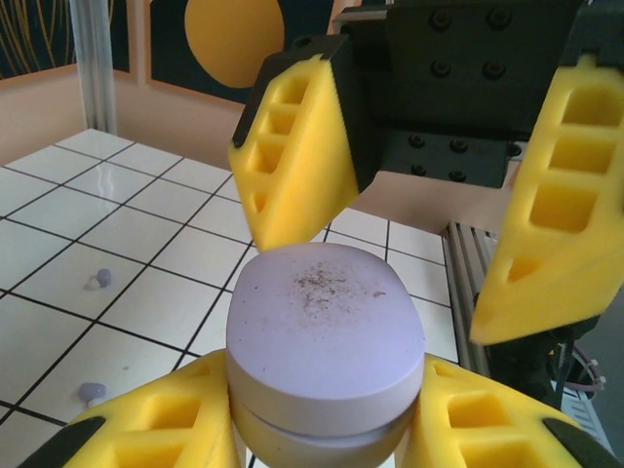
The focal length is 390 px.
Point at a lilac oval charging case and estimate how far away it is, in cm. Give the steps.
Position in the image: (326, 335)
Edges: (226, 354), (423, 354)
Span in pixels = 423 - 226 = 197 px
True span: about 3.5 cm
Distance = focal length * true span / span in pixels = 390 * 3.5 / 197 = 6.9 cm
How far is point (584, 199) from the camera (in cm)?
7.9
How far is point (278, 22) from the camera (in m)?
0.637
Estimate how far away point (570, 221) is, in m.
0.084
